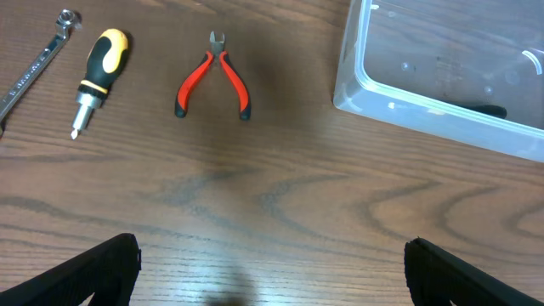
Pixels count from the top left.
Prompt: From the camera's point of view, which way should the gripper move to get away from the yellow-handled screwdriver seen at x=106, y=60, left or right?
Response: right

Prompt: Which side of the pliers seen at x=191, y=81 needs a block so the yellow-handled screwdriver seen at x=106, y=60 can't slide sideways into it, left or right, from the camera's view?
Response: left

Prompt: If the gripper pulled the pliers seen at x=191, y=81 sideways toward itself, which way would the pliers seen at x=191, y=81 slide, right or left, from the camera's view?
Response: right

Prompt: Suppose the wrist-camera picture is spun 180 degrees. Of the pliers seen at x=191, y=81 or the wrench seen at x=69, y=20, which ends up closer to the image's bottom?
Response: the wrench

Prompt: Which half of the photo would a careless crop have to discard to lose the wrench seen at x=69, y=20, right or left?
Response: left

